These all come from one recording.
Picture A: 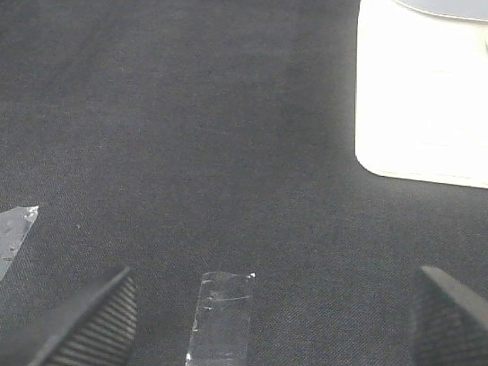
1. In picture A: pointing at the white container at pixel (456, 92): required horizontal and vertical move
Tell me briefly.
Just 0.149m right and 0.013m up.
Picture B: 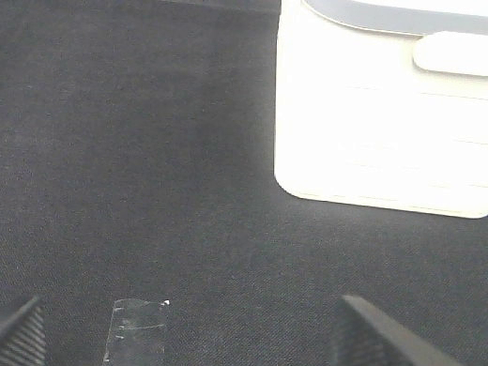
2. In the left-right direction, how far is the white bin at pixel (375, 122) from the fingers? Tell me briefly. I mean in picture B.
Around 0.150m right.
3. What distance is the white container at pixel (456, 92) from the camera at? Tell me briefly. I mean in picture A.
0.354m, roughly.
